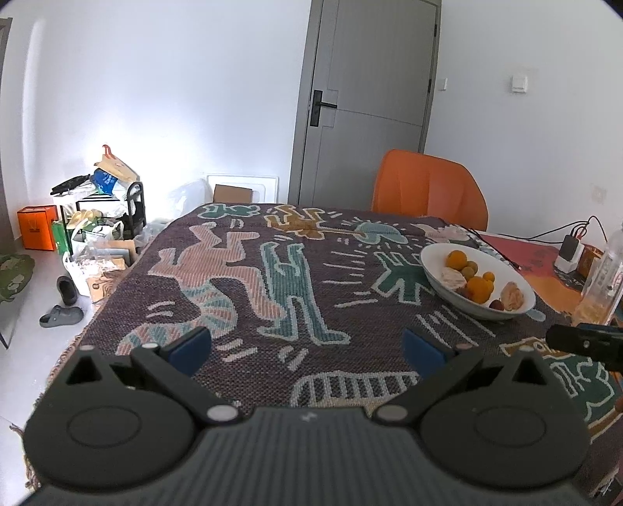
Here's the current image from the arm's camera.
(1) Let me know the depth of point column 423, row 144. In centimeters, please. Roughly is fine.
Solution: 178 cm.
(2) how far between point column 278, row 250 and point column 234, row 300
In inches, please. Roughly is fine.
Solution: 6 in.
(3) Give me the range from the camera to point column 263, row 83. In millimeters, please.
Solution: 1516 mm.
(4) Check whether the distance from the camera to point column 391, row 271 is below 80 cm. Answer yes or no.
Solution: Yes.
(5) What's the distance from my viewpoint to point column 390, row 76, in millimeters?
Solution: 1553 mm.
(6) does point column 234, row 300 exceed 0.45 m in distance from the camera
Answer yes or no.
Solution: No.
